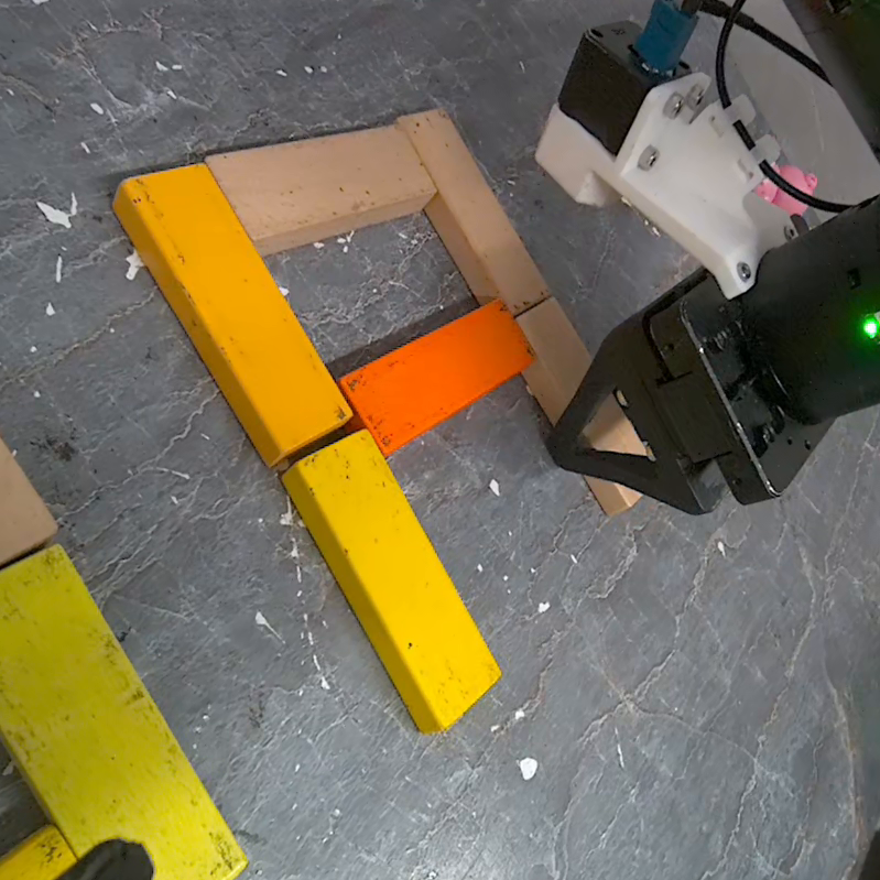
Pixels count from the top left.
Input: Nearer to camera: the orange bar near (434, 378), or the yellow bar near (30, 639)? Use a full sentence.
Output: In the comparison between the orange bar near (434, 378) and the yellow bar near (30, 639), the closer to the camera is the yellow bar.
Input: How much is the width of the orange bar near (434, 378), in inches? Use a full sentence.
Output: Side to side, the width of the orange bar near (434, 378) is about 1.2 inches.
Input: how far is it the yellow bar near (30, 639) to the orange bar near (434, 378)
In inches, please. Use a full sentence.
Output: As the crow flies, the yellow bar near (30, 639) to the orange bar near (434, 378) is 5.8 inches.
